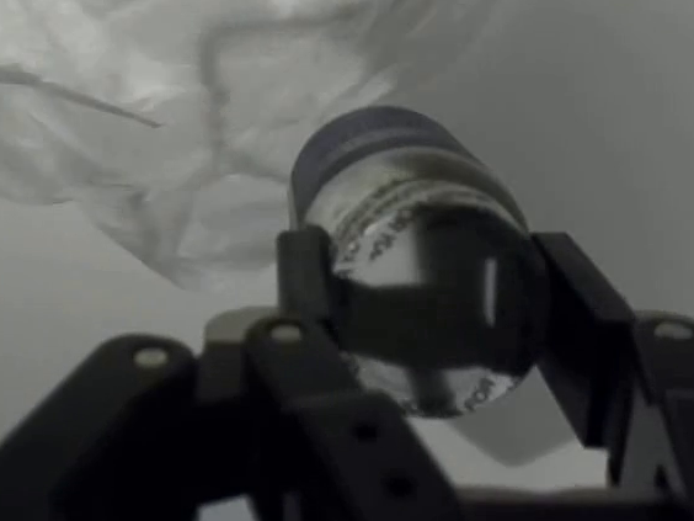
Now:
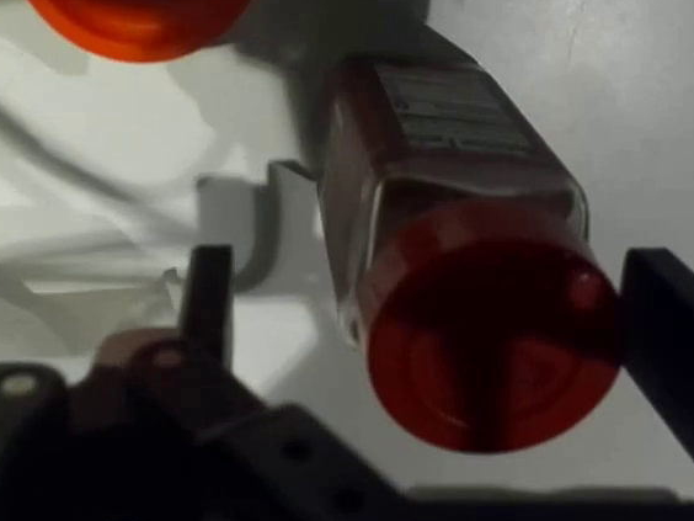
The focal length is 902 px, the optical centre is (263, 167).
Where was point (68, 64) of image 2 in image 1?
out of view
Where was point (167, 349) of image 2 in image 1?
on the gripper
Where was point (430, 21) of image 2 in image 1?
out of view
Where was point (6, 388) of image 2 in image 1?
on the gripper
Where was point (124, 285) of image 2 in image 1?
out of view
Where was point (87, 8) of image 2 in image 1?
out of view
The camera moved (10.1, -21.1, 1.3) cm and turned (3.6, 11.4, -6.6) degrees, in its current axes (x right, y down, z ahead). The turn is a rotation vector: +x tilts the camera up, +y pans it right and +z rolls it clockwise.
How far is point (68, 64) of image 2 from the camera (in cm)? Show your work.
Match in image 1: out of view, so can't triangulate
Depth by eye ≈ 24.4 cm
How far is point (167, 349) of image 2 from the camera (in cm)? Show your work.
Match in image 1: it moves with the camera, so can't triangulate
Depth by eye ≈ 12.0 cm
